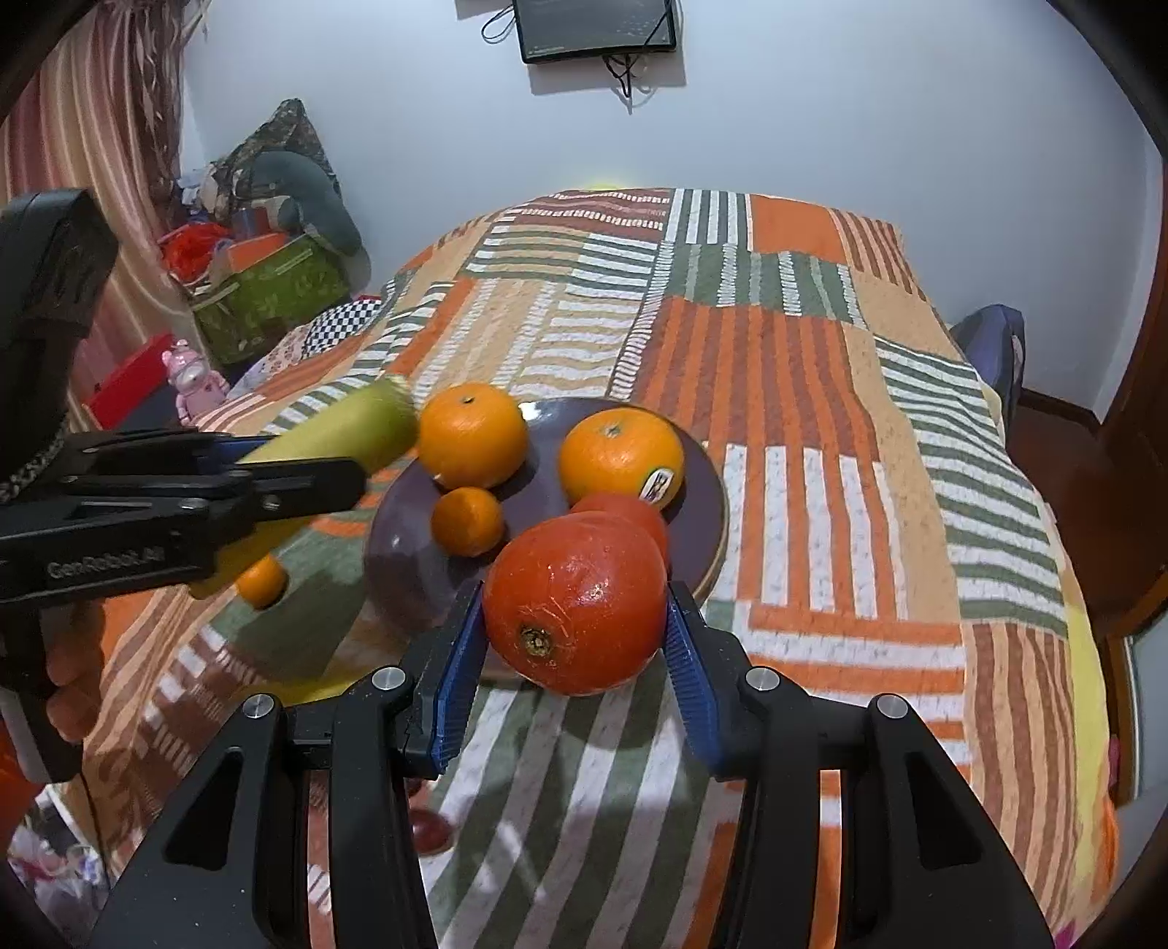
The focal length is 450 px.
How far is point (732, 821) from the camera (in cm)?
12.0
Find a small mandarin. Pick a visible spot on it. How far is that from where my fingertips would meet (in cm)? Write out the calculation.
Where the fingertips would meet: pixel (573, 608), depth ≈ 12.9 cm
Small mandarin: pixel (467, 520), depth ≈ 21.5 cm
Forward = object depth - fingertip depth = 21.5 - 12.9 = 8.6 cm
Right of the fingertips ≈ -5.1 cm
Down from the fingertips ≈ -1.9 cm
Straight-line distance = √(forward² + right² + down²) = √(8.6² + (-5.1)² + (-1.9)²) = 10.2 cm
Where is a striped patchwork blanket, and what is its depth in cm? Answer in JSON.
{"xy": [803, 364], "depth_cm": 31.4}
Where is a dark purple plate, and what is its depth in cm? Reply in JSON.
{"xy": [700, 475], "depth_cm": 23.0}
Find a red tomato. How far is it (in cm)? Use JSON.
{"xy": [576, 601], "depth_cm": 9.4}
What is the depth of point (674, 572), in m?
0.193
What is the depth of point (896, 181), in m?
0.776
